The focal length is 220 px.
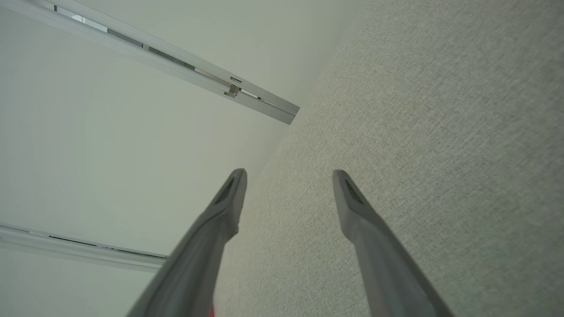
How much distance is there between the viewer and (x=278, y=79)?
26.73 inches

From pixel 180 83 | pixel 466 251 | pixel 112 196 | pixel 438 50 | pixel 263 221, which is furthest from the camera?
pixel 112 196

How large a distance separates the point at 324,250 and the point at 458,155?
0.463 ft

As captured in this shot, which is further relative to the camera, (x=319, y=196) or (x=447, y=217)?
(x=319, y=196)

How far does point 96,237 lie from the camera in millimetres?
1002

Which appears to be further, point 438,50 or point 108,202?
point 108,202

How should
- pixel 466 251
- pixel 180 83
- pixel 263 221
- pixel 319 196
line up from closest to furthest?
pixel 466 251, pixel 319 196, pixel 263 221, pixel 180 83

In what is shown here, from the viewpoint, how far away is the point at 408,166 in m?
0.164

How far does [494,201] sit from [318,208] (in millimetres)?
152

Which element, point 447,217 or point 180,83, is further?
point 180,83

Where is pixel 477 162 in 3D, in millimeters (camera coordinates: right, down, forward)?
(116, 3, 125)

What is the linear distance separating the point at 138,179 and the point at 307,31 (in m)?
0.821

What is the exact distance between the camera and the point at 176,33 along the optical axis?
58.8 cm

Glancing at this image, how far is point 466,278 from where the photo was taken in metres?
0.114

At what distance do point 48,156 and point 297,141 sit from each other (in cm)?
97.2

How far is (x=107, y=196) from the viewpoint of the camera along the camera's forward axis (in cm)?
88.2

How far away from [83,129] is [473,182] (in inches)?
39.27

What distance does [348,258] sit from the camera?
18.7cm

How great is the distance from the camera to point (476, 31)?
14.8 cm

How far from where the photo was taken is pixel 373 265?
6.7cm

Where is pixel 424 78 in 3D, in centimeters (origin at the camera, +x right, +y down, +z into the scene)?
(11.7, -6.5, 17.6)

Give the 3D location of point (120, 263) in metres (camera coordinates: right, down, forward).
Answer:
(-0.798, 0.524, 1.048)

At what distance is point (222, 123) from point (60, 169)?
2.170 feet
